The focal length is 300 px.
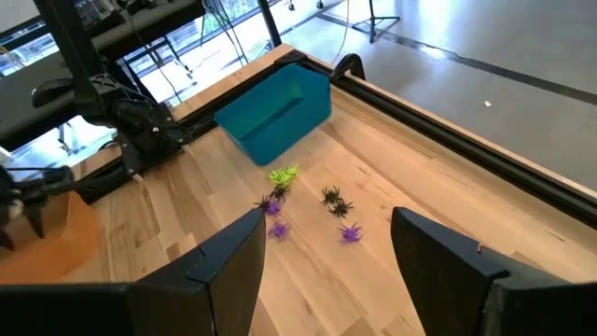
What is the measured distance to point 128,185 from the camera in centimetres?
58.3

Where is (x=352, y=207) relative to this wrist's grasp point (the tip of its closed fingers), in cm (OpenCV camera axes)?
(5.3, 3.5, 29.5)

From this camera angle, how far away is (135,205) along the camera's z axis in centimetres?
53.5

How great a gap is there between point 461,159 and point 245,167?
1.090 feet

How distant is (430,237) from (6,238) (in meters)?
0.68

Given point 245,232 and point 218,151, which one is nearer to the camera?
point 245,232

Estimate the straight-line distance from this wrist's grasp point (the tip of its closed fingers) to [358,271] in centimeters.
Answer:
26.0

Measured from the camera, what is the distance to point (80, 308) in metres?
0.04

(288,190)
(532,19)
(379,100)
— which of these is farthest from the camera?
(532,19)

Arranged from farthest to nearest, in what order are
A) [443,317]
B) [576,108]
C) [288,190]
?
[576,108], [288,190], [443,317]

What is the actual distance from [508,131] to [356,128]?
4.501 feet

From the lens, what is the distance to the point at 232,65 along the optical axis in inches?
110.92

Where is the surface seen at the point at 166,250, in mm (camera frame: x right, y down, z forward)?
(-204, 122, 445)

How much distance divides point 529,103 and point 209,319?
1.98 meters

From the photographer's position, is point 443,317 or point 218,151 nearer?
point 443,317

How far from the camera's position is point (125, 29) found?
840mm

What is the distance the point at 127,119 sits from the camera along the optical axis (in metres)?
0.53

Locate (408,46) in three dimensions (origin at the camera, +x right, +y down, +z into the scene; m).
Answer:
(0.785, -0.921, 2.286)

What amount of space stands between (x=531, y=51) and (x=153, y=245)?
229.9cm

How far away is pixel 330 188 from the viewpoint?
437 mm

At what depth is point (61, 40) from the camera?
45.5 cm

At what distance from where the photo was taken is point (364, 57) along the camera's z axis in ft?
7.69

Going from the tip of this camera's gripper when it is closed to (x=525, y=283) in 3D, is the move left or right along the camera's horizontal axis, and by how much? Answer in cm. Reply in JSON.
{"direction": "right", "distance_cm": 3.2}

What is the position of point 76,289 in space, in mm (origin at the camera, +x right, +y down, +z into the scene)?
(-26, 14, 35)

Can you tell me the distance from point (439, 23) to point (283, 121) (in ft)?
7.96

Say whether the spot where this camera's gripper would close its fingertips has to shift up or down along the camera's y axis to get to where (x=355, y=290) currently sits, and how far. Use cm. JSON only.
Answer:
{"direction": "down", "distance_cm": 11.6}

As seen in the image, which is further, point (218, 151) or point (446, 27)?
point (446, 27)
